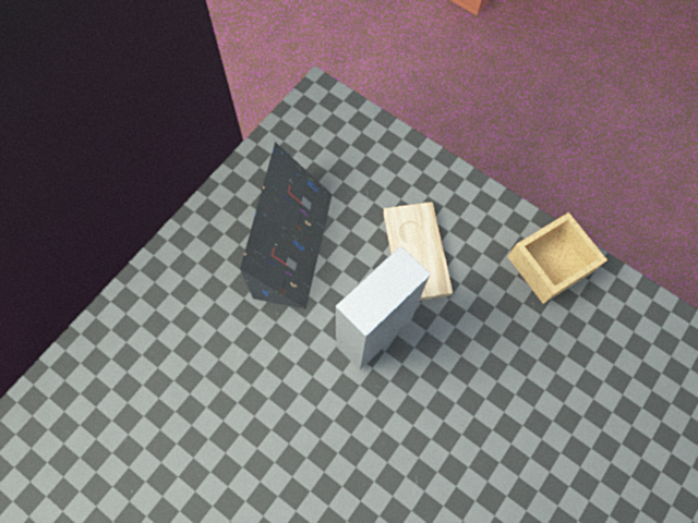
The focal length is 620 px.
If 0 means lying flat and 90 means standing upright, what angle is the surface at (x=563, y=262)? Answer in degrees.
0
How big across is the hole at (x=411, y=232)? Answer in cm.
3.1
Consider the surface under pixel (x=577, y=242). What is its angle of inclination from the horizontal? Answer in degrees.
89
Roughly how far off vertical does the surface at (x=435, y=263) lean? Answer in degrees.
90
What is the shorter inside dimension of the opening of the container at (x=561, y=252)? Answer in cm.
5.9
